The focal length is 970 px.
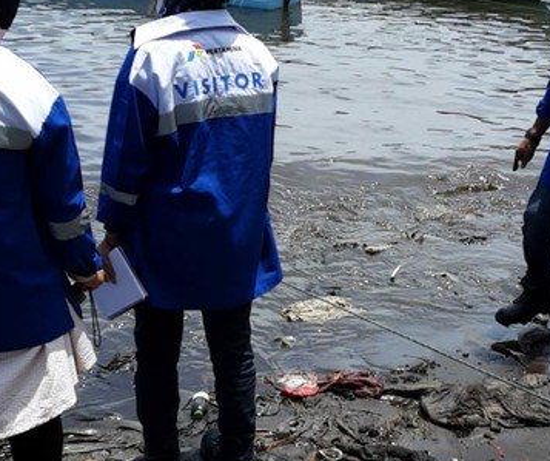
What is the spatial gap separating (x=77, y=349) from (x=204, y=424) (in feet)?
4.67

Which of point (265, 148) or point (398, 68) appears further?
point (398, 68)

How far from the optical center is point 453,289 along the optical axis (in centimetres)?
641

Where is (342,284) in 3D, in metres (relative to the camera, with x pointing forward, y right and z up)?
(6.53, 0.45, -0.36)

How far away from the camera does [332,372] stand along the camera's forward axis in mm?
5150

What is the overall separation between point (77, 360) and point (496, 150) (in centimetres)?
788

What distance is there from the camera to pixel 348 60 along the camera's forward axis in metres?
15.0

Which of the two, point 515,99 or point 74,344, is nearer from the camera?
point 74,344

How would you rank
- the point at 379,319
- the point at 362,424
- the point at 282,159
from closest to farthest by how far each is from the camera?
the point at 362,424 < the point at 379,319 < the point at 282,159

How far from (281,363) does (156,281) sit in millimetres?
2087

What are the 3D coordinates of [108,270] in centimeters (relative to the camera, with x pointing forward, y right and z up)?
(335, -57, -14)

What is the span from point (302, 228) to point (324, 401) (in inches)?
120

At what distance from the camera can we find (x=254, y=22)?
680 inches

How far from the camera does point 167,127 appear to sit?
319 centimetres

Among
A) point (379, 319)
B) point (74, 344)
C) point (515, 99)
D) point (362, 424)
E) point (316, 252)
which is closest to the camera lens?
point (74, 344)

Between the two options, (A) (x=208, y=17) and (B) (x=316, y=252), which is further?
(B) (x=316, y=252)

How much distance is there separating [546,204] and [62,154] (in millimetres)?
3110

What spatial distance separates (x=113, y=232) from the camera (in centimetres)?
335

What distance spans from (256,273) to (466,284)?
10.6 feet

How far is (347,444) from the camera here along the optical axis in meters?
4.19

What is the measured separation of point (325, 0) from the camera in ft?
68.8

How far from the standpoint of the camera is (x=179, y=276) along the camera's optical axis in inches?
133

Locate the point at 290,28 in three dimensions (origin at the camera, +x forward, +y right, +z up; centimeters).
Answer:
(1743, 28, 364)
